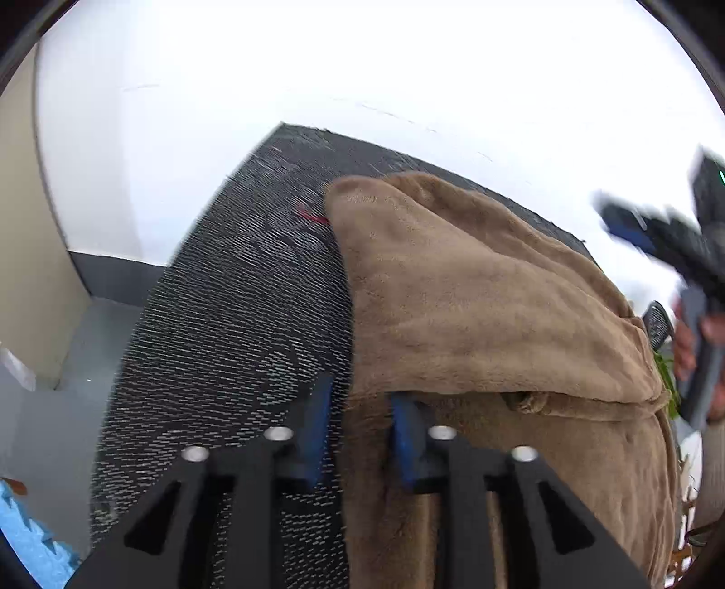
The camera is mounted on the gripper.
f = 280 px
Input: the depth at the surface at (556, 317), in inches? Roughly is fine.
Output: About 6 in.
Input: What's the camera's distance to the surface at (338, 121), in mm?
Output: About 410 mm.
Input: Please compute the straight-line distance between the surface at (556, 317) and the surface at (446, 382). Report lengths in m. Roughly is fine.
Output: About 0.10 m.
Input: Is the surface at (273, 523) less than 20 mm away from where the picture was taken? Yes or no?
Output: No.
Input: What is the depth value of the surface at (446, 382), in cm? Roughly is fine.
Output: About 11 cm.
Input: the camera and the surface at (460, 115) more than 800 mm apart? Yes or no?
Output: No.
